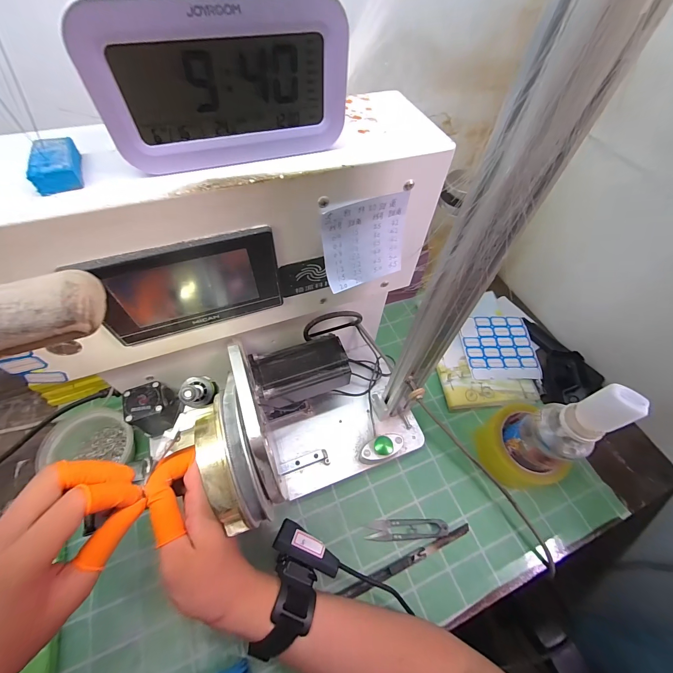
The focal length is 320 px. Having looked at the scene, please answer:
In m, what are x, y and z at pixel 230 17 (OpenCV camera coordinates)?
(-0.051, -0.153, 0.152)

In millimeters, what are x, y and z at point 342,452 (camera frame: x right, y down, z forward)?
(8, 154, 423)

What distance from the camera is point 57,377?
274 mm

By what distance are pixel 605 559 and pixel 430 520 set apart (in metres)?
0.420

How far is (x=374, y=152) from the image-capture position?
22.2cm

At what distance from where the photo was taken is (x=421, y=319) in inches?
10.63

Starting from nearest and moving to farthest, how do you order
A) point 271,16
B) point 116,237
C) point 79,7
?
point 79,7
point 271,16
point 116,237

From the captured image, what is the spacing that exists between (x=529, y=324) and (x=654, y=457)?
24.7 cm

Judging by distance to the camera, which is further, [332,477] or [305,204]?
[332,477]

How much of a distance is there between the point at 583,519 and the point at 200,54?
23.19 inches

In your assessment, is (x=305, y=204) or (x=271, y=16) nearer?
(x=271, y=16)

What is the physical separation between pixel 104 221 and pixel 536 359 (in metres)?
0.575

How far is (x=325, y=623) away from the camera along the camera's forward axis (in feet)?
1.003

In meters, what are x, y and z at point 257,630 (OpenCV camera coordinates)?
(-0.065, 0.241, 0.261)

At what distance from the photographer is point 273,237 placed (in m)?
0.236

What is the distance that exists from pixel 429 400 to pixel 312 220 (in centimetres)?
35.2

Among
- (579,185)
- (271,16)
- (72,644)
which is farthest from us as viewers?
(579,185)

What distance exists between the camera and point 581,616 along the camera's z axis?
0.560 metres

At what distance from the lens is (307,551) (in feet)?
1.054

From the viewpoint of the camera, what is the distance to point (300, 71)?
0.181 metres

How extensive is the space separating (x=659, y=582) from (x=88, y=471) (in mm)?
781

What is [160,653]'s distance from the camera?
33.0 cm
